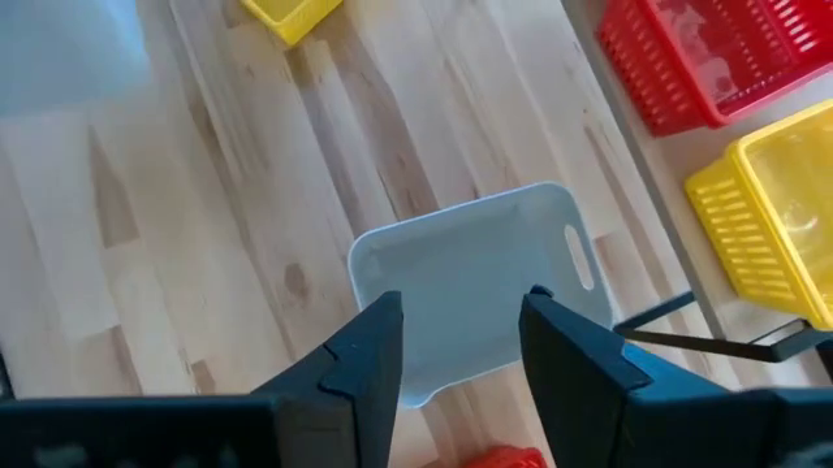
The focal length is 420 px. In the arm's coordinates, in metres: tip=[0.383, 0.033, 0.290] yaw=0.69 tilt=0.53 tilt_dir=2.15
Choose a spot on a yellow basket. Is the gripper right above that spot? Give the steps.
Yellow basket: at (762, 193)
Where the gripper would land: (412, 306)
Offset right in the image ≈ 0.179 m
Offset up in the image ≈ 0.062 m
Image right, in the arm's axes = (cos(yaw), sin(yaw)) = (cos(0.69), sin(0.69)) = (0.771, 0.637)
Image up, in the arm's axes = (-sin(yaw), cos(yaw)) = (-0.637, 0.771)
Move = offset right · image right + offset up · image up = 0.179 · (0.771, 0.637) + 0.062 · (-0.637, 0.771) = (0.099, 0.162) m
Target = tip + move = (0.383, 0.033) + (0.099, 0.162) = (0.482, 0.195) m
Length of the move = √(0.099² + 0.162²) = 0.190 m
Lined up (within 0.02 m)? 0.190 ≥ 0.02, so no
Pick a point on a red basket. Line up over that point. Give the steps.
Red basket: at (710, 56)
Where the gripper would land: (412, 306)
Offset right in the image ≈ 0.218 m
Offset up in the image ≈ 0.189 m
Image right, in the arm's axes = (cos(yaw), sin(yaw)) = (cos(0.69), sin(0.69)) = (0.771, 0.637)
Image up, in the arm's axes = (-sin(yaw), cos(yaw)) = (-0.637, 0.771)
Move = offset right · image right + offset up · image up = 0.218 · (0.771, 0.637) + 0.189 · (-0.637, 0.771) = (0.048, 0.285) m
Target = tip + move = (0.383, 0.033) + (0.048, 0.285) = (0.431, 0.318) m
Length of the move = √(0.048² + 0.285²) = 0.289 m
Lined up already (within 0.02 m)? 0.289 ≥ 0.02, so no
